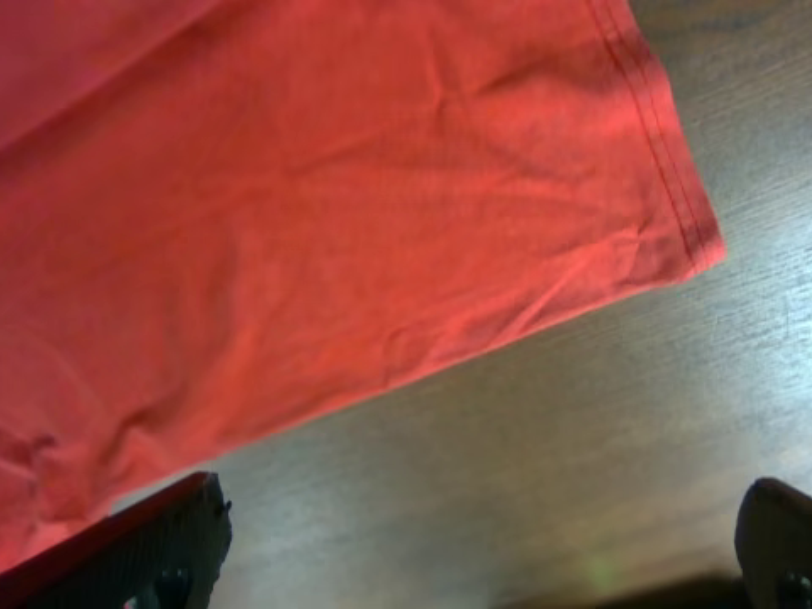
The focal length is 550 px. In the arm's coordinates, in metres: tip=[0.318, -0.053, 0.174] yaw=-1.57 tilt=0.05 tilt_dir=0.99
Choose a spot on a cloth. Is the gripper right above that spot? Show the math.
Cloth: pixel (293, 195)
Where the gripper would land: (499, 224)
Error right in the picture ≈ -0.100 m
Error up in the picture ≈ 0.013 m
Picture right, in the arm's axes = (cos(yaw), sin(yaw)) = (cos(-1.57), sin(-1.57)) = (0.001, -1.000)
Picture up, in the arm's axes = (-sin(yaw), cos(yaw)) = (1.000, 0.001)
Move = error right × picture right + error up × picture up = -0.100 × (0.001, -1.000) + 0.013 × (1.000, 0.001) = (0.013, 0.100) m
Goal = tip + move = (0.318, -0.053) + (0.013, 0.100) = (0.331, 0.047) m
Distance to move = √(0.013² + 0.100²) = 0.101 m
Lined up (within 0.02 m)? 0.101 ≥ 0.02, so no
